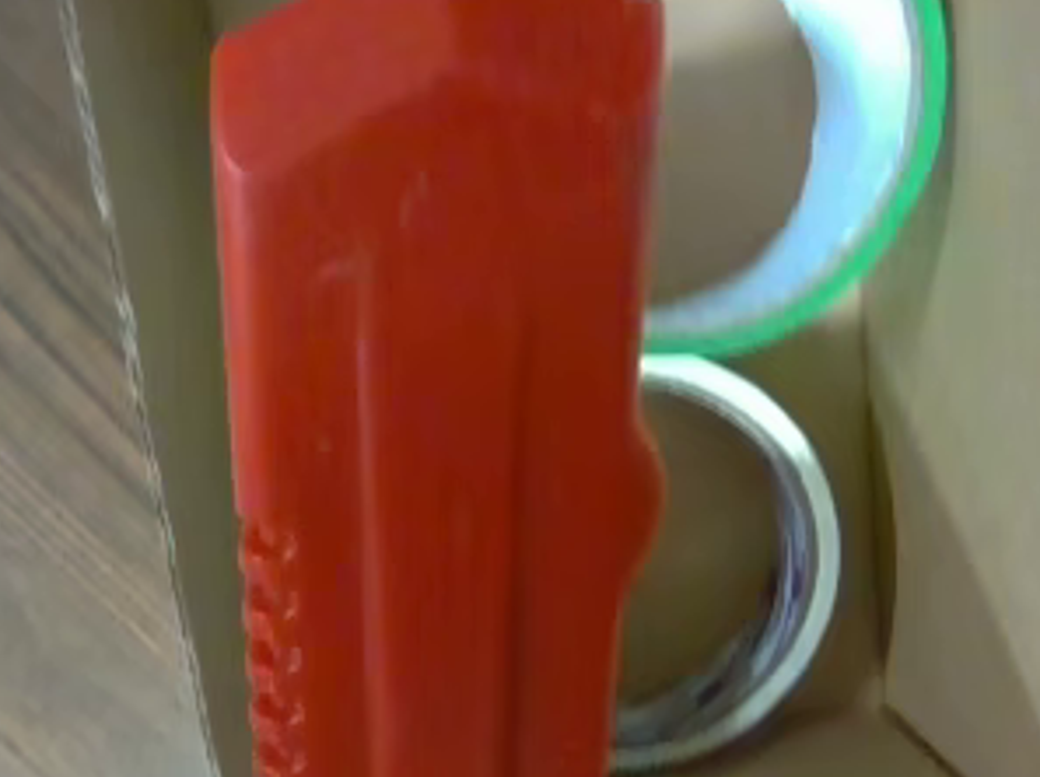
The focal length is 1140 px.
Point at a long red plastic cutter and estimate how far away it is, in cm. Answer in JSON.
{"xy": [435, 99], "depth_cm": 6.1}
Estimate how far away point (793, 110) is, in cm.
24.0
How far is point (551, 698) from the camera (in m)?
0.07
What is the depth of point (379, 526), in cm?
6.8
